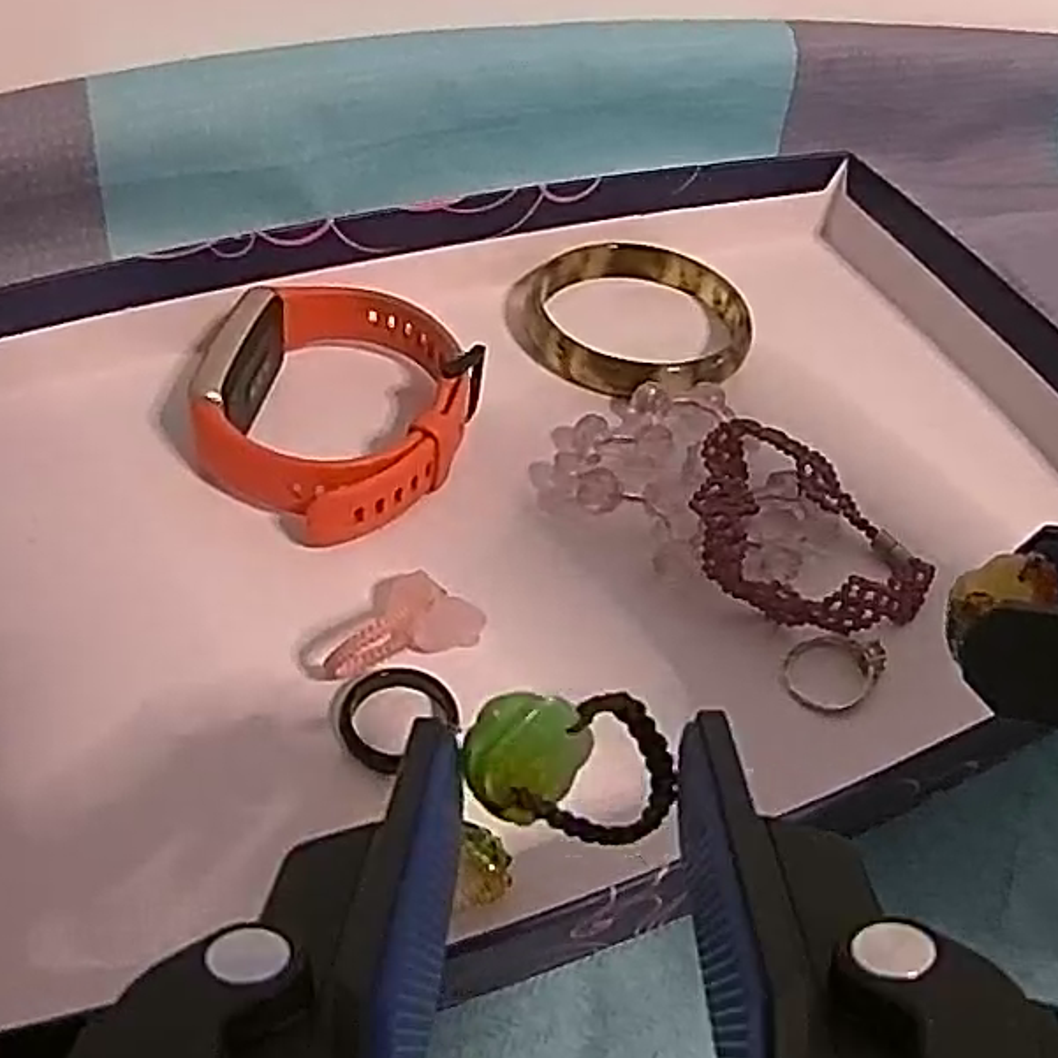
> I want to know how far the green bead at (521, 754) is from the camera.
119mm
> What's the depth to the pink clip?
210mm
> Can I get the width of the green bead at (521, 754)?
13mm
